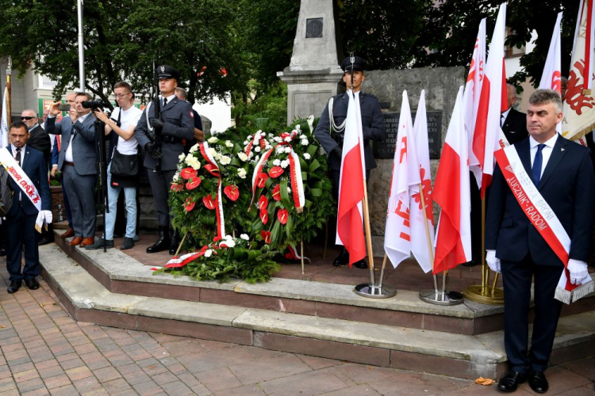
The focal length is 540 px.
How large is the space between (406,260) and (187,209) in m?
2.54

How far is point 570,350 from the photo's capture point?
4207 millimetres

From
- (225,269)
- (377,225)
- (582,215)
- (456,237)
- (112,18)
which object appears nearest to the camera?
(582,215)

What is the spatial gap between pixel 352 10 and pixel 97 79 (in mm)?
10693

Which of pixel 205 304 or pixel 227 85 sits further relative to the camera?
pixel 227 85

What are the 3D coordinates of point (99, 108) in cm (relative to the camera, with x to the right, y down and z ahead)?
(-228, -103, 617)

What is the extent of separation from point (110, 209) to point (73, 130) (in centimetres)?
111

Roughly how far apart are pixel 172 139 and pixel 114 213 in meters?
1.30

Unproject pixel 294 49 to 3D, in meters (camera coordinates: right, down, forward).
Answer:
(-0.04, -1.91, 6.89)

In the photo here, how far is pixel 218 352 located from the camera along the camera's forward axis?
173 inches

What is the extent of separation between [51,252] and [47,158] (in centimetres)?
137

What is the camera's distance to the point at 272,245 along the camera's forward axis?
5.43 meters

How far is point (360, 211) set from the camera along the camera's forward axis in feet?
15.3

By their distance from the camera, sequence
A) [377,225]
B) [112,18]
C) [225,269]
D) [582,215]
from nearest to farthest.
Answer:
[582,215], [225,269], [377,225], [112,18]

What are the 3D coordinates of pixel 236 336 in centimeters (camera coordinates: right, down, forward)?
(-52, 118, 455)

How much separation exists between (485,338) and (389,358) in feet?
2.56

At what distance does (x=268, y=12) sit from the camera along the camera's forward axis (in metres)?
16.1

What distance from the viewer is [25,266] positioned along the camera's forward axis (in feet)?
20.8

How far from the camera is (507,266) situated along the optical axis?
3.79m

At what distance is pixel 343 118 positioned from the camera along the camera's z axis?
570 centimetres

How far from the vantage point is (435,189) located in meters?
4.37

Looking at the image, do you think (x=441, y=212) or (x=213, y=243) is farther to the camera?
(x=213, y=243)
